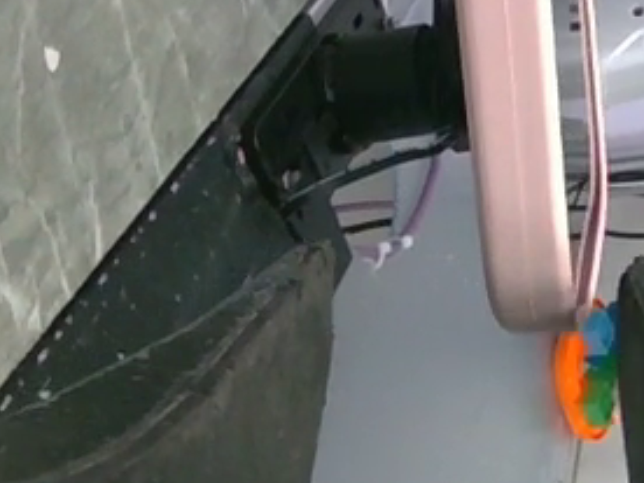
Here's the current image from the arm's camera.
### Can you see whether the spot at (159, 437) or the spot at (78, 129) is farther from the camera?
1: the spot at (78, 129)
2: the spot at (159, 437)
1

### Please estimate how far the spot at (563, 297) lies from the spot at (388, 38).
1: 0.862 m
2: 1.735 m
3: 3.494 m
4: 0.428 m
4

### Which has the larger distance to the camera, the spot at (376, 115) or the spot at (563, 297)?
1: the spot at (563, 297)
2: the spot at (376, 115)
2

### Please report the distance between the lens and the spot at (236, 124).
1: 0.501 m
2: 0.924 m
1

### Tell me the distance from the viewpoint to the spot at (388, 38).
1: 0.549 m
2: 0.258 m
1

